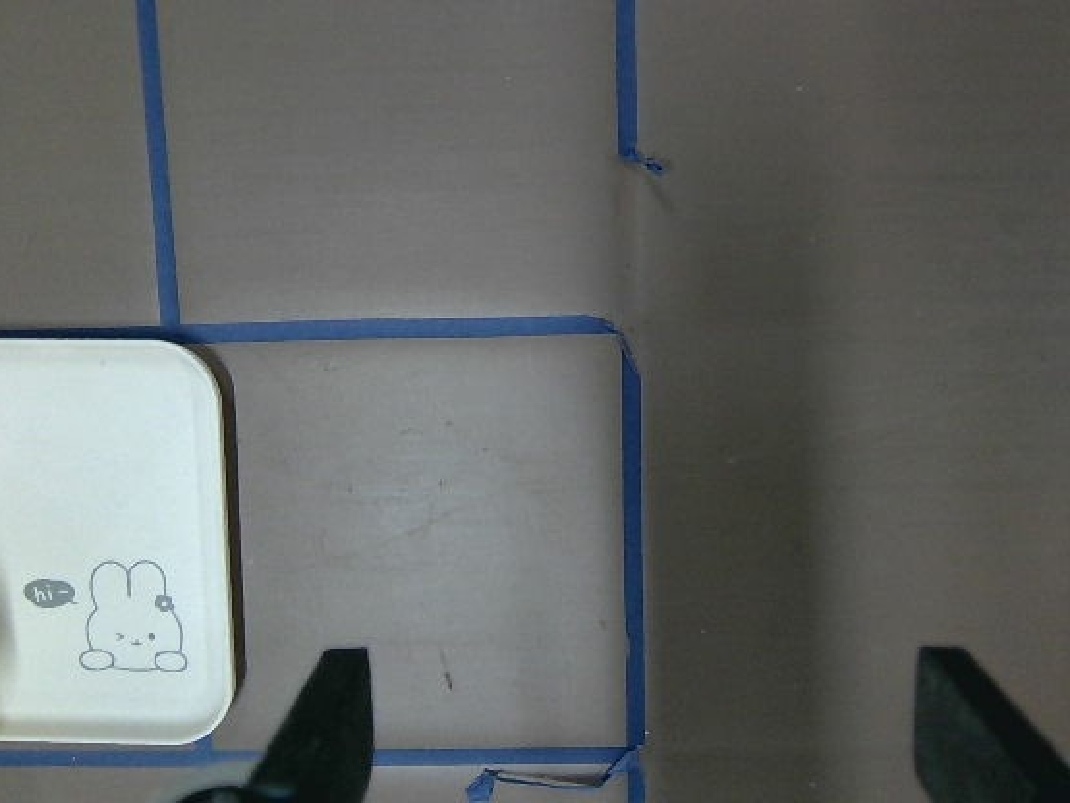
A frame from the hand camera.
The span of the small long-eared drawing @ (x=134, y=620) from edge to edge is 4.7 cm.
